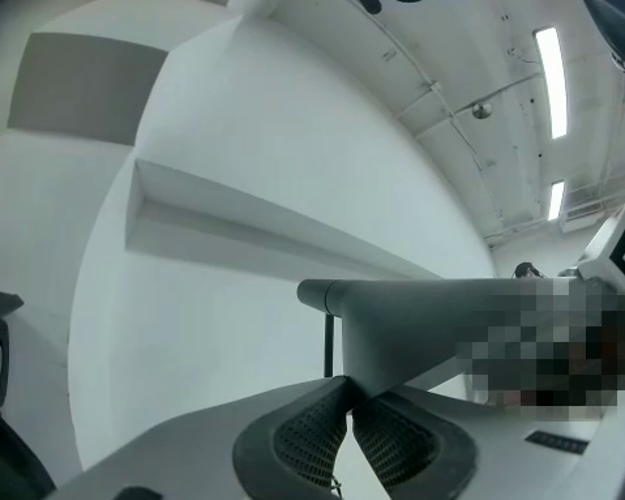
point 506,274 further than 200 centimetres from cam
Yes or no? yes
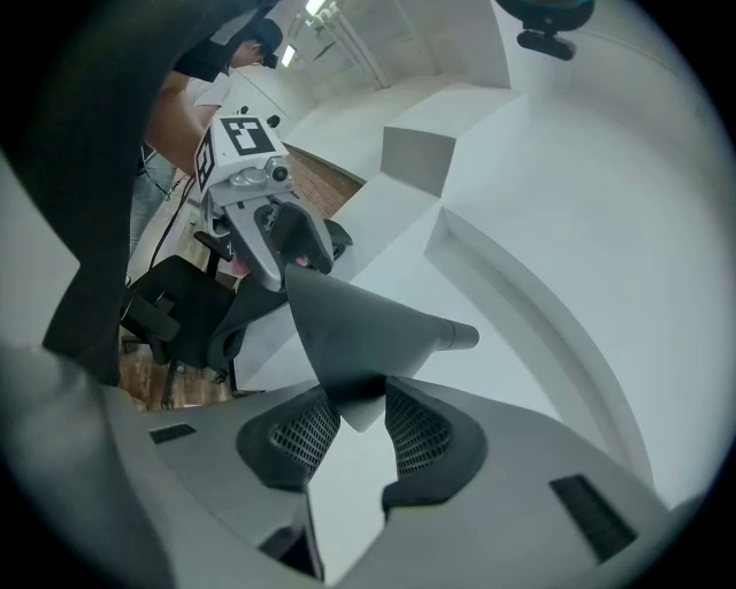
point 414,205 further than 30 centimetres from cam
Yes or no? yes
